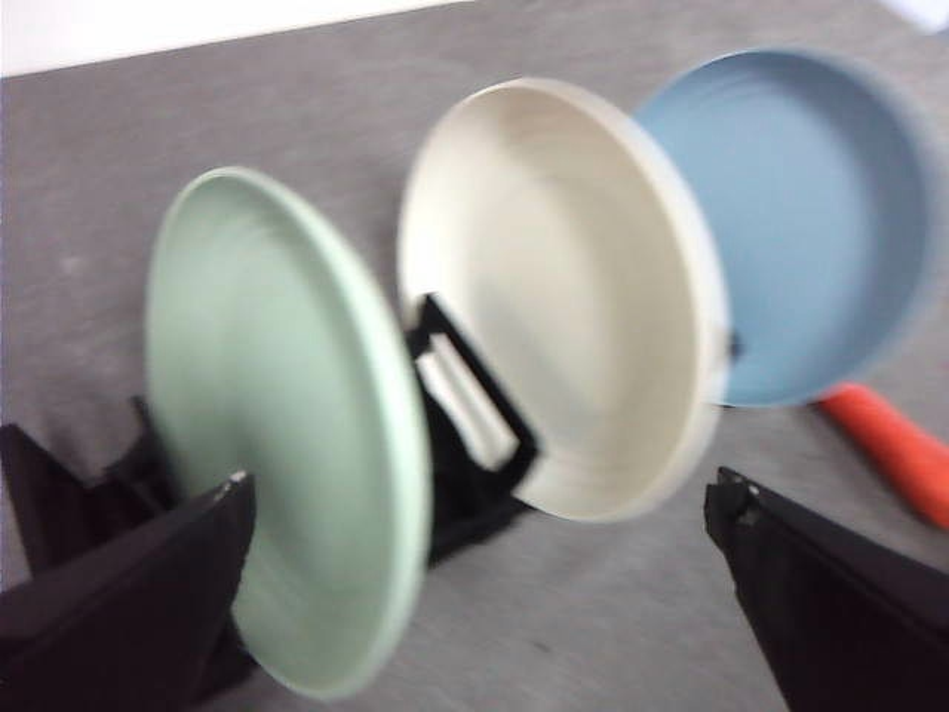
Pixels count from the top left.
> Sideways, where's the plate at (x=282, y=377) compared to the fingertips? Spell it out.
Left eight centimetres.
